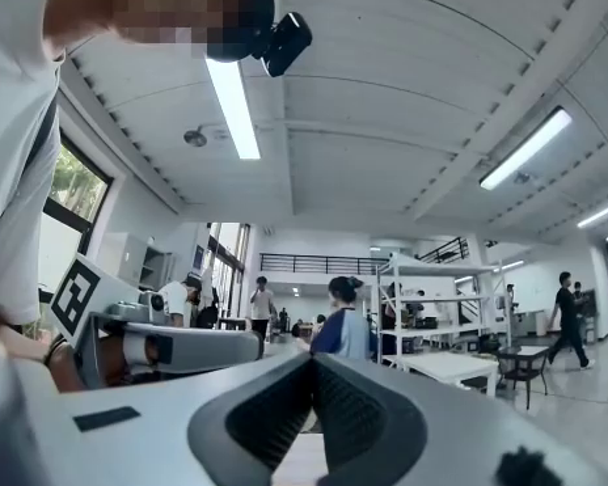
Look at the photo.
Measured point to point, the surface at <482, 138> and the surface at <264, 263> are 5.03m apart.
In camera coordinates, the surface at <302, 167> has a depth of 2.39m.
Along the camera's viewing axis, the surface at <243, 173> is 2.55m out.
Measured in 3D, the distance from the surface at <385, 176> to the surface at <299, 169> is 1.12m.
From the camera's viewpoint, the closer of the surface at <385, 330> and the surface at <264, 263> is the surface at <385, 330>.
